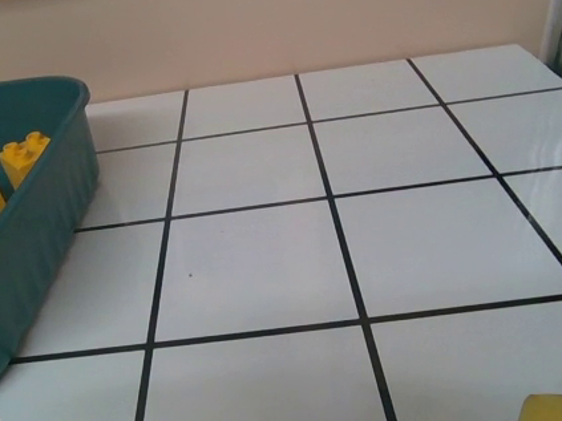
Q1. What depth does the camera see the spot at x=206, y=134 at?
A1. 0.40 meters

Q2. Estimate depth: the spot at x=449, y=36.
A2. 0.48 meters

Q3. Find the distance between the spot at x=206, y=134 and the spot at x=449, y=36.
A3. 0.24 meters

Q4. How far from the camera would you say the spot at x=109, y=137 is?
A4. 0.42 meters

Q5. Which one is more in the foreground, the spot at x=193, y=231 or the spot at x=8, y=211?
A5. The spot at x=8, y=211

